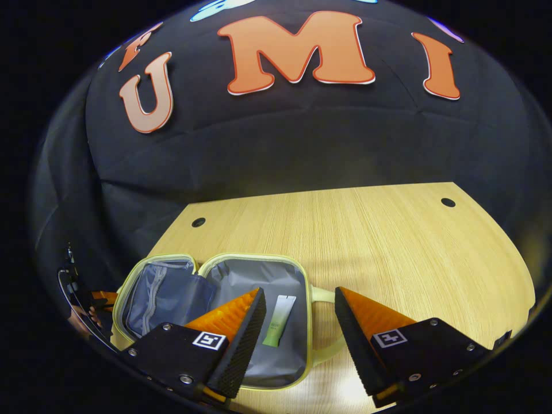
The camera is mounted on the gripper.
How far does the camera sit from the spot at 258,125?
17.8 inches

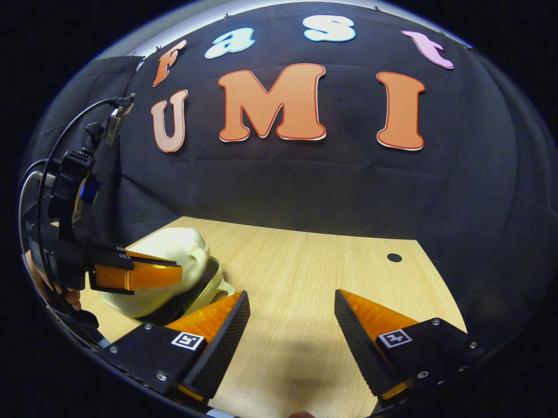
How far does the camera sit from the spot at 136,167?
31.4 inches

